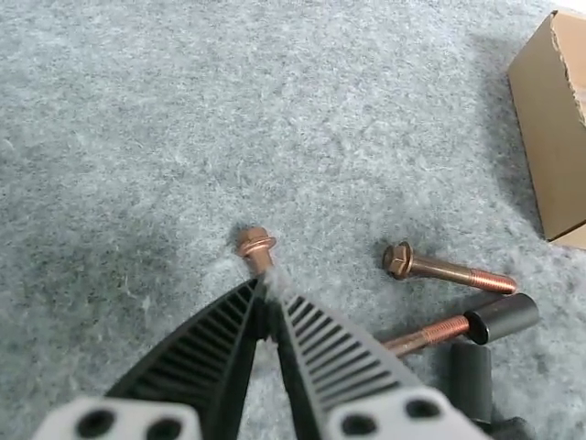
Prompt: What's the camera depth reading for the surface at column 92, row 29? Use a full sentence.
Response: From where the picture was taken, the surface at column 92, row 29 is about 0.258 meters away.

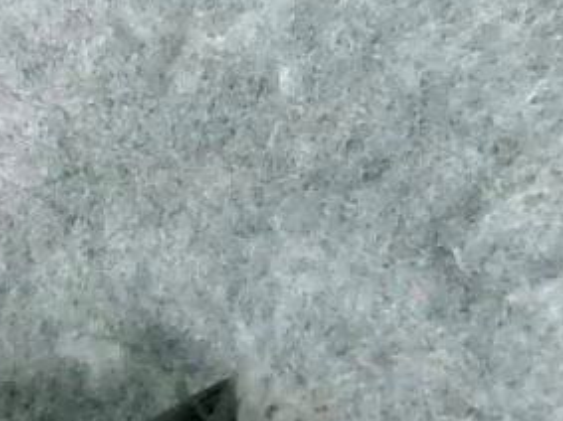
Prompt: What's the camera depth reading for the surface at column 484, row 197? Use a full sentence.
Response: From where the picture was taken, the surface at column 484, row 197 is about 0.136 meters away.

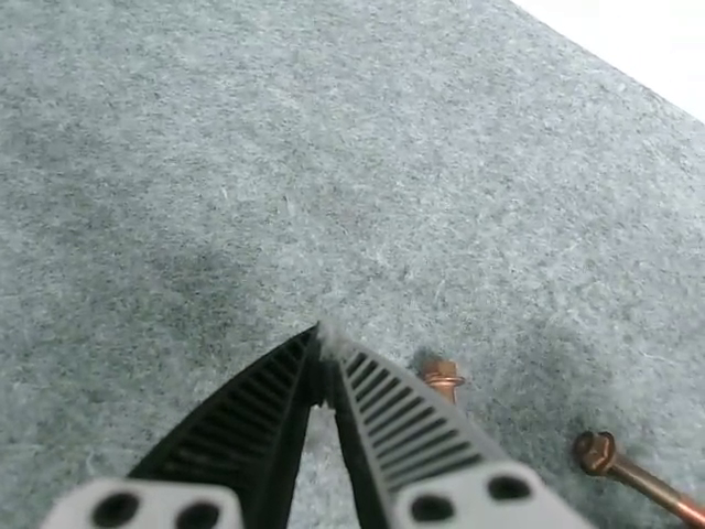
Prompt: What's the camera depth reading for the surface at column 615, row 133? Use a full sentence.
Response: From where the picture was taken, the surface at column 615, row 133 is about 0.348 meters away.

